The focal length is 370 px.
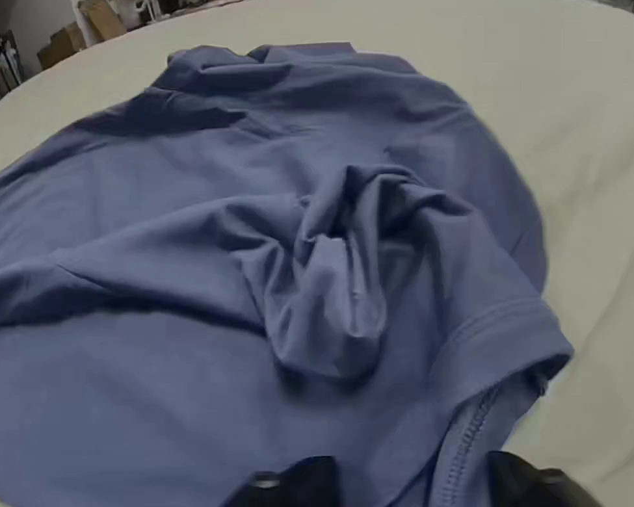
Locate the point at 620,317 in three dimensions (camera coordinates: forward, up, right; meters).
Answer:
(0.105, -0.022, 0.114)

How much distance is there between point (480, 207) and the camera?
14.9 centimetres

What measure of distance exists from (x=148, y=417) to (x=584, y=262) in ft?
0.75

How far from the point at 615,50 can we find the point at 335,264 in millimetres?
446

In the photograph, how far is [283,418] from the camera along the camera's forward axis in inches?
6.56

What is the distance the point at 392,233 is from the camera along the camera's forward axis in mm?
201

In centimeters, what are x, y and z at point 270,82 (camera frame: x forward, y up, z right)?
(23.2, 11.2, -3.5)

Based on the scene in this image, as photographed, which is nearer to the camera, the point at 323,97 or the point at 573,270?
the point at 573,270

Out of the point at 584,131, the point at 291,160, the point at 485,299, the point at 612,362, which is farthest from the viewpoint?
the point at 291,160

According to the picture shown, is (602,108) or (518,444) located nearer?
(518,444)

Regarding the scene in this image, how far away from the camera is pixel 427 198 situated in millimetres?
193

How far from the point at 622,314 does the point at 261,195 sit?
0.682ft

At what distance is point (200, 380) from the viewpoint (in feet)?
0.61

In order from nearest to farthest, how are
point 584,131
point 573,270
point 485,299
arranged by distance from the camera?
1. point 573,270
2. point 485,299
3. point 584,131

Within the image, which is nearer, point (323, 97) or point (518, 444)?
point (518, 444)

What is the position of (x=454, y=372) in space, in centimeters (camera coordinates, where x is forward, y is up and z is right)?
(13.8, -4.9, 5.5)

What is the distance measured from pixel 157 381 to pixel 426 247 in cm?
16.5

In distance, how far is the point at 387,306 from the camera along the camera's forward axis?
0.18 m

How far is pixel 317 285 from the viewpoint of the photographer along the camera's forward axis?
0.600 ft

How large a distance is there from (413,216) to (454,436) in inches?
4.57

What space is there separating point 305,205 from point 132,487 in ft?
0.62

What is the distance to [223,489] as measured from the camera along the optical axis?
0.510 feet

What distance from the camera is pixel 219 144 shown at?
233 millimetres
